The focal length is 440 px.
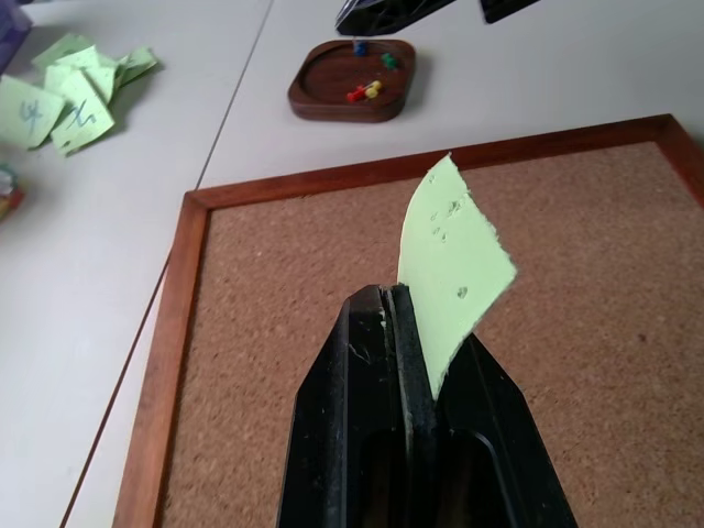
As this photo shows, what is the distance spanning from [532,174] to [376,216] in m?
0.10

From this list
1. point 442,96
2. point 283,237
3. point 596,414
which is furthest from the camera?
point 442,96

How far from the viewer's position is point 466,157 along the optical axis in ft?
0.91

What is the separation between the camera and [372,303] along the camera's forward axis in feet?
0.27

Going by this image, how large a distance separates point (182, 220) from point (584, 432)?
26.4 centimetres

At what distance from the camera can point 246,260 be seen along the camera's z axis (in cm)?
26.8

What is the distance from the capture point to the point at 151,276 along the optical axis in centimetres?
27.3

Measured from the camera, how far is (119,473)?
0.21 m

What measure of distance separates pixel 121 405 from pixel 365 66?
0.967 ft

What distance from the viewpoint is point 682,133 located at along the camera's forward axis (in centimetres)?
24.6

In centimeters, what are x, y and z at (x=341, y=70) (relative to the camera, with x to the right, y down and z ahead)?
(-0.8, -15.8, 35.0)

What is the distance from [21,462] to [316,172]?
0.753 feet

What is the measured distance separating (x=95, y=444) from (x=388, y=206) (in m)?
0.21

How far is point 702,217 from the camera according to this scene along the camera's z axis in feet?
0.74

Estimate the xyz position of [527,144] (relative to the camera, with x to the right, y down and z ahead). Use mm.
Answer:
(110, -76, 270)

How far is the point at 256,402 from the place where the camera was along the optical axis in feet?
0.70

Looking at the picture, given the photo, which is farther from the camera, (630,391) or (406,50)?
(406,50)

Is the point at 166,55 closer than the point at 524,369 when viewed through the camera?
No

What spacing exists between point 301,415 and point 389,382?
1.4 centimetres

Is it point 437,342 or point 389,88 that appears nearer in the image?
point 437,342

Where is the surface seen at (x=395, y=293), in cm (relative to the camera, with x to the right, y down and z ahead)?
(0.9, 0.5, 8.8)

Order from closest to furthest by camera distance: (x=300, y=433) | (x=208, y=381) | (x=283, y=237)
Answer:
(x=300, y=433)
(x=208, y=381)
(x=283, y=237)

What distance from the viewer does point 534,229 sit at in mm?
238
